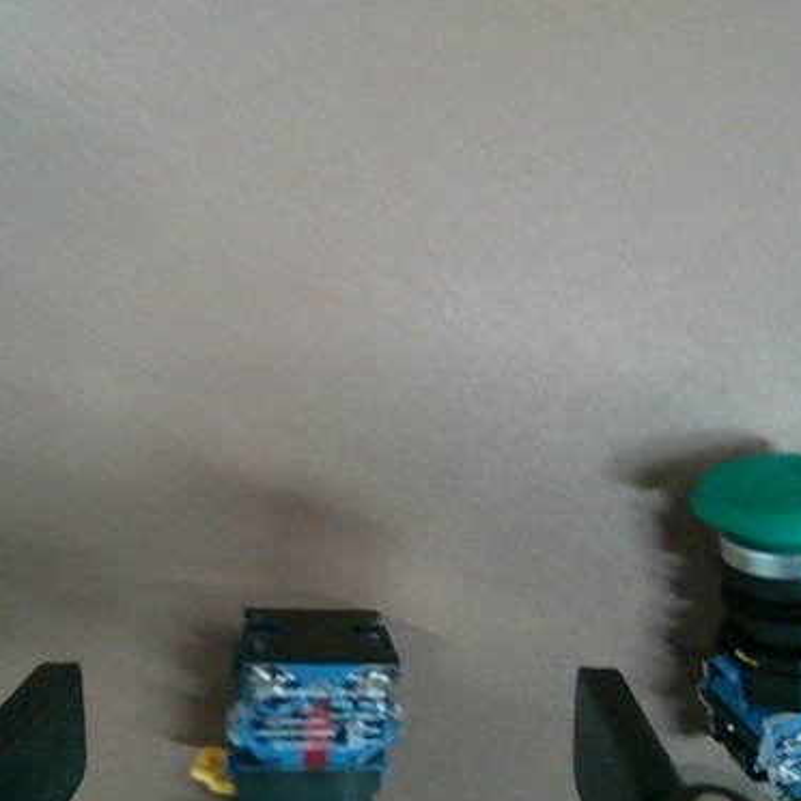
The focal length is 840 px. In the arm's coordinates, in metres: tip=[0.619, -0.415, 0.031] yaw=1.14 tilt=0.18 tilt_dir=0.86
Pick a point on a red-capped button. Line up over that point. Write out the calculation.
Red-capped button: at (308, 737)
Spot straight below the gripper: (326, 696)
Offset right in the image ≈ -0.004 m
Offset up in the image ≈ -0.008 m
Image right, in the arm's axes = (cos(yaw), sin(yaw)) = (cos(1.14), sin(1.14)) = (0.418, 0.909)
Image up, in the arm's axes = (-sin(yaw), cos(yaw)) = (-0.909, 0.418)
Move = offset right × image right + offset up × image up = -0.004 × (0.418, 0.909) + (-0.008) × (-0.909, 0.418) = (0.006, -0.007) m
New position = tip + move = (0.619, -0.415) + (0.006, -0.007) = (0.625, -0.422) m
Length of the move = √(0.006² + (-0.007)²) = 0.009 m
Lined up before the move (within 0.02 m)? 0.009 < 0.02, so yes
